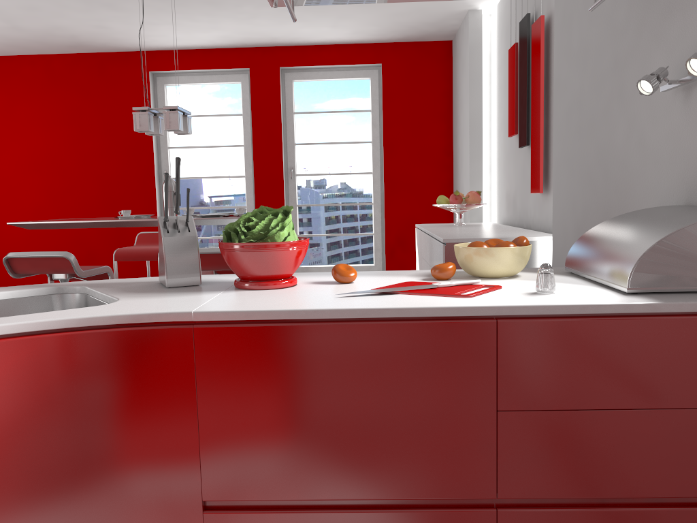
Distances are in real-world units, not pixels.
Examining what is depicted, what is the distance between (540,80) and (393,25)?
2.23m

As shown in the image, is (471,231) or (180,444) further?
(471,231)

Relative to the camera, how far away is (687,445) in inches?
47.0

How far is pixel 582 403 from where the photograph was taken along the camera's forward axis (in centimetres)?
119

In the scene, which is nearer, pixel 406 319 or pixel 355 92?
pixel 406 319

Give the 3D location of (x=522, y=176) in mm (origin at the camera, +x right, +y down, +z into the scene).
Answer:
(1192, -585, 4136)

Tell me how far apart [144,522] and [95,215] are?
5.46 meters

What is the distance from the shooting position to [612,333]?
1.18m

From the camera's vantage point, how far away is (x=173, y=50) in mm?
5946

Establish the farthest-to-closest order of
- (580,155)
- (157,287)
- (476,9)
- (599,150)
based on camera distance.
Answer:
(476,9) > (580,155) > (599,150) > (157,287)

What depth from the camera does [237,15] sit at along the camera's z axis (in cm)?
490

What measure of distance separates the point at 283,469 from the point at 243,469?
8cm

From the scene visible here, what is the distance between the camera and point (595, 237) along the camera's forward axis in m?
1.55

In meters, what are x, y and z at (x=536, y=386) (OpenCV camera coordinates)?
(0.37, 0.25, 1.19)

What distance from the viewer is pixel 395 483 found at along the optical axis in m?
1.22

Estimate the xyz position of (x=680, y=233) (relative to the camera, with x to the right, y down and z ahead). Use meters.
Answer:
(0.68, -0.06, 1.24)

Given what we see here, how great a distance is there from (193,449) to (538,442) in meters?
0.69

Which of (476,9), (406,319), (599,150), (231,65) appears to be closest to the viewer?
(406,319)

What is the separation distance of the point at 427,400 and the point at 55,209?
592 cm

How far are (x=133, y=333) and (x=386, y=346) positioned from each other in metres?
0.50

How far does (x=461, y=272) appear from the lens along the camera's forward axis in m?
1.70

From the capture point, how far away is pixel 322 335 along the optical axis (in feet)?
3.92
